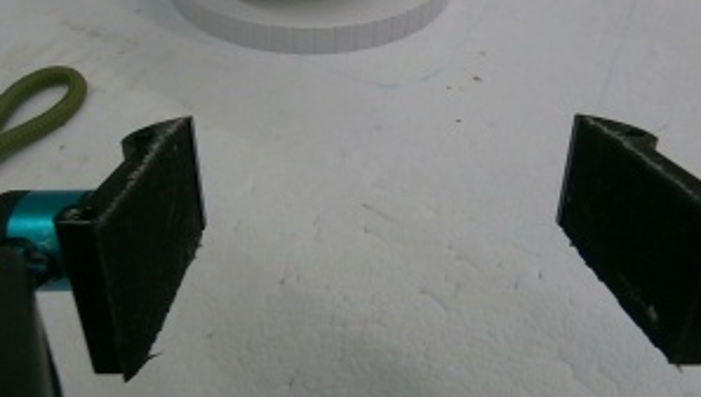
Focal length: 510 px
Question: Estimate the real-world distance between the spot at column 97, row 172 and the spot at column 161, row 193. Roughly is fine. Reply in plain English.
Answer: The spot at column 97, row 172 and the spot at column 161, row 193 are 13 centimeters apart.

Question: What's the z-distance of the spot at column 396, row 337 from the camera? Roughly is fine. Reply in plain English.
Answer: The depth of the spot at column 396, row 337 is 16 centimeters.

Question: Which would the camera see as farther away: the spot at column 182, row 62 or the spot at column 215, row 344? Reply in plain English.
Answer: Of the spot at column 182, row 62 and the spot at column 215, row 344, the one sitting further away is the spot at column 182, row 62.

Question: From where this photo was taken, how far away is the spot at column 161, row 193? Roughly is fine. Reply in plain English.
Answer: Seen from the camera, the spot at column 161, row 193 lies at a depth of 9 centimeters.

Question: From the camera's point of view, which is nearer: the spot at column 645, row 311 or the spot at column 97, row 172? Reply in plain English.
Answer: Measured from the camera, the closer of the spot at column 645, row 311 and the spot at column 97, row 172 is the spot at column 645, row 311.

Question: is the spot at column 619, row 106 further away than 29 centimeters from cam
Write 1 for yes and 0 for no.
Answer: 0

